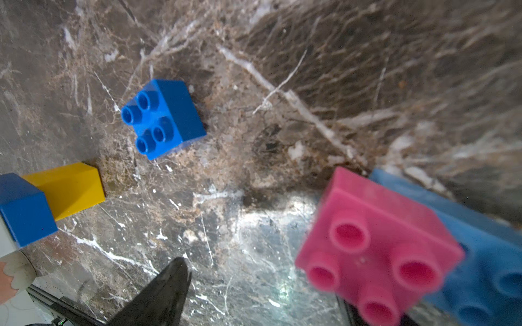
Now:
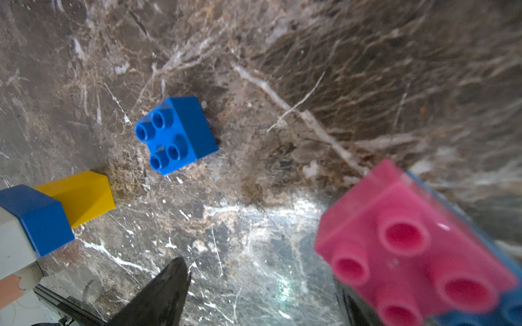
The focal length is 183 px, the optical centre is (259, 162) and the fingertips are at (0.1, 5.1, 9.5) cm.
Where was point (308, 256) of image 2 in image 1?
[296, 240]
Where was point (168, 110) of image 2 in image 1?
[153, 92]
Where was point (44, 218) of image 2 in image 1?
[25, 207]
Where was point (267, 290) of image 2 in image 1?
[257, 278]
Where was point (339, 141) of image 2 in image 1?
[323, 120]
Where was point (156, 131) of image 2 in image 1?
[142, 113]
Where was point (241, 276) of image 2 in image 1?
[231, 265]
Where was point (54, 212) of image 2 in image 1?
[36, 201]
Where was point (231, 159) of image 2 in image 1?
[219, 144]
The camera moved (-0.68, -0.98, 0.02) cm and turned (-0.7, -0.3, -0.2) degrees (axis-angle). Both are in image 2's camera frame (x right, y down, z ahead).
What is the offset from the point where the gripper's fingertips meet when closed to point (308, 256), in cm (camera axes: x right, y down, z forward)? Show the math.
In image 1: (296, 240)
Lens distortion: small
Without the rotation = (296, 240) rotated by (0.7, 0.3, 0.2) degrees = (297, 238)
Parallax in y = 238 − 256 = -18 px
Pixels from centre = 238 − 162 = 76 px
Depth = (focal length × move down − pixels from centre × move ahead) / parallax = (183 × (-0.98) − 76 × 0.02) / (-18) = (-179.34 − 1.52) / (-18) = -180.86 / (-18) = 10.0 cm
Right of the camera ≈ 2.7 cm
Down from the camera ≈ 4.8 cm
From the fingertips = (right, down, depth) − fingertips = (2.7, 4.8, 10.0) − (0.1, 5.1, 9.5) = (2.6, -0.3, 0.5) cm
Between the fingers? maybe
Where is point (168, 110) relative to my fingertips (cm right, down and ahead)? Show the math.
In image 1: (153, 92)
Lens distortion: small
Without the rotation = (153, 92) rotated by (0.7, 0.3, 0.2) degrees = (154, 89)
Parallax in y = 89 − 110 = -21 px
Pixels from centre = 89 − 162 = -73 px
Depth = (focal length × move down − pixels from centre × move ahead) / parallax = (183 × (-0.98) − (-73) × 0.02) / (-21) = (-179.34 − (-1.46)) / (-21) = -177.88 / (-21) = 8.5 cm
Right of the camera ≈ -4.3 cm
Down from the camera ≈ -2.2 cm
From the fingertips = (right, down, depth) − fingertips = (-4.3, -2.2, 8.5) − (0.1, 5.1, 9.5) = (-4.4, -7.3, -1.0) cm
Between the fingers? no
